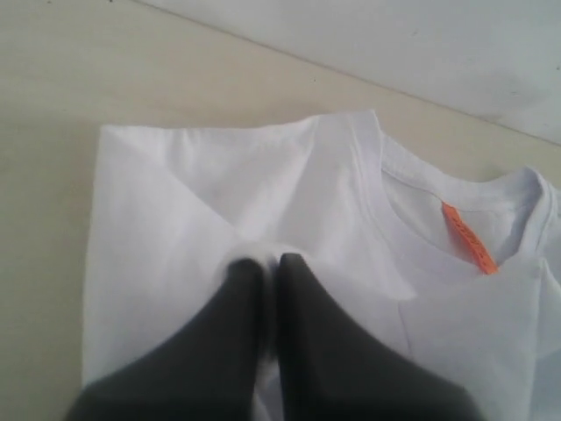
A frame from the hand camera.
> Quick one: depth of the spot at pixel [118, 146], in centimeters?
Approx. 17.3 centimeters
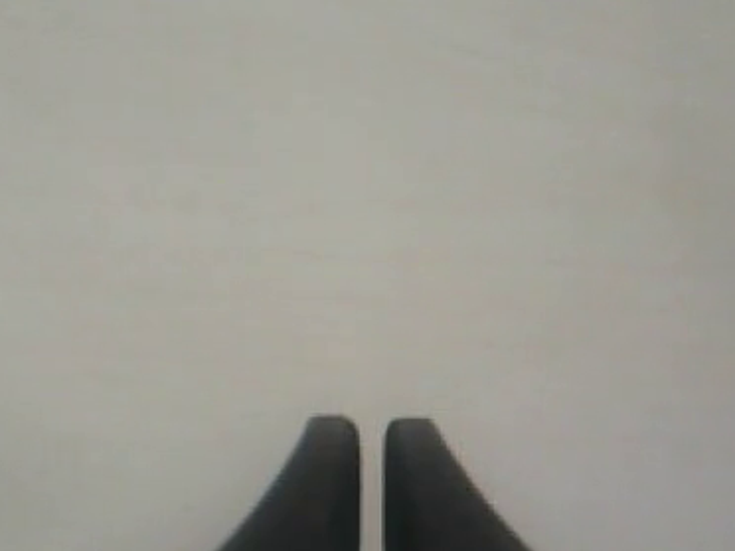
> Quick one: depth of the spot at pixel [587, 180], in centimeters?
Approx. 15.5 centimeters
